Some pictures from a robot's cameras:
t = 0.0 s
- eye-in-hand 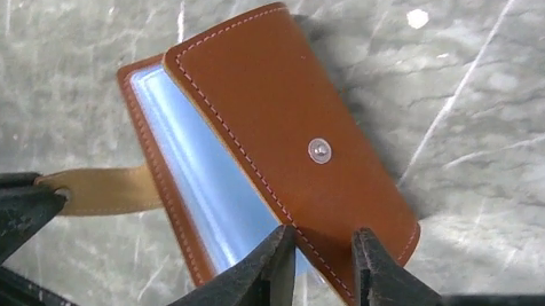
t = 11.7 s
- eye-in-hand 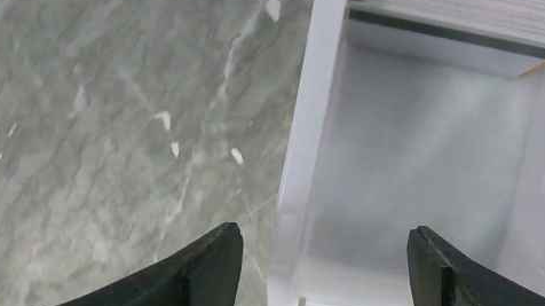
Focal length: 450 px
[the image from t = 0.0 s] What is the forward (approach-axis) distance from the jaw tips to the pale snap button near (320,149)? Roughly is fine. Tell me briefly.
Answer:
That'd be 1 in.
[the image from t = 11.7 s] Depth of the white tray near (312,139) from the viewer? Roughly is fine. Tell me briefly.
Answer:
Roughly 6 in.
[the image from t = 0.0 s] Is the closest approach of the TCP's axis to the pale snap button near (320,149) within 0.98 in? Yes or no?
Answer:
Yes.
